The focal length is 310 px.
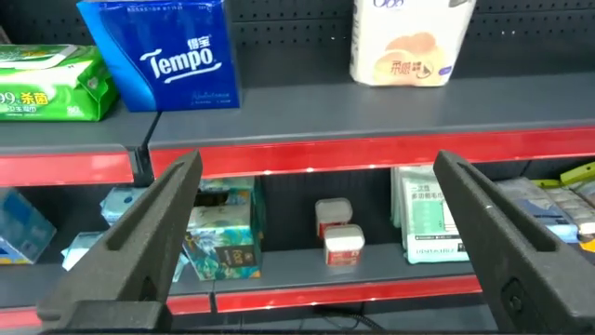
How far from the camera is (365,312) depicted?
3.256 feet

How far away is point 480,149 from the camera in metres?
0.40

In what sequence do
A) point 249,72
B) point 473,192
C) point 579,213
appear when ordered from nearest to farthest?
1. point 473,192
2. point 249,72
3. point 579,213

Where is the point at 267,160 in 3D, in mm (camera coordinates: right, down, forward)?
(-39, -14, 390)

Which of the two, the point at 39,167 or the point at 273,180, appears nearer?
the point at 39,167

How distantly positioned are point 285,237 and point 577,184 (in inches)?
32.72

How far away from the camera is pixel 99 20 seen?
35.9cm

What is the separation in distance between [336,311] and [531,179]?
71.9cm

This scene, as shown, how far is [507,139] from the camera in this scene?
0.39m

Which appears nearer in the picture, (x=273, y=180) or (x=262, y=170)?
(x=262, y=170)

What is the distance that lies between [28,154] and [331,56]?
1.598ft

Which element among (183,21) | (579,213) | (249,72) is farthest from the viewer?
(579,213)

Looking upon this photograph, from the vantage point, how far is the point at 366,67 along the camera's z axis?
463mm

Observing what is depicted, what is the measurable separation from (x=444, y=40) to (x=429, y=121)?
0.412 feet

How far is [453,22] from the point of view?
0.41 m

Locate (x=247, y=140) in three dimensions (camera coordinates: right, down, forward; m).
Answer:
(-0.063, -0.039, 0.384)

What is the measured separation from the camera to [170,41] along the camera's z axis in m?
0.37

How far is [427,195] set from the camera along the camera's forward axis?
728mm

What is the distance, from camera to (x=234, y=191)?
2.039ft

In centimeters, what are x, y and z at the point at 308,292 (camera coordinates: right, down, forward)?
(2.5, 27.7, 69.3)

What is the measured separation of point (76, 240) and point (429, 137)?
827mm

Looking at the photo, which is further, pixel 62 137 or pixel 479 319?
pixel 479 319

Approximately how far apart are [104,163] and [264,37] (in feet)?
1.23
